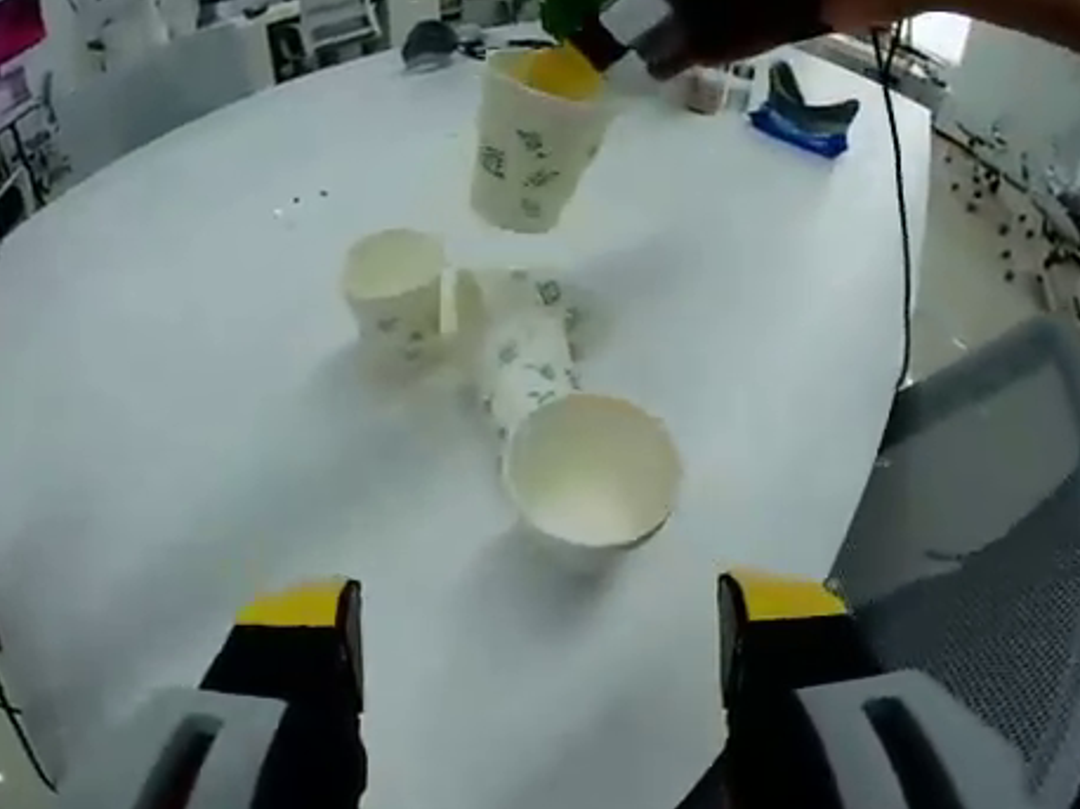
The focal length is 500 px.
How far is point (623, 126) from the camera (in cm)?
67.5
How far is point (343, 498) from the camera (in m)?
0.28
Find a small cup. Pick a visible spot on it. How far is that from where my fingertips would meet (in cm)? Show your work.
Where the fingertips would meet: pixel (524, 542), depth ≈ 12.4 cm
Small cup: pixel (394, 267), depth ≈ 30.1 cm
Forward = object depth − fingertip depth = 30.1 − 12.4 = 17.7 cm
Right of the fingertips ≈ -8.4 cm
Down from the fingertips ≈ -10.2 cm
Total distance = √(forward² + right² + down²) = √(17.7² + (-8.4)² + (-10.2)²) = 22.1 cm
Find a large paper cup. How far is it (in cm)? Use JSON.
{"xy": [536, 137], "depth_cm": 21.5}
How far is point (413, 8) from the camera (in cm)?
251.8
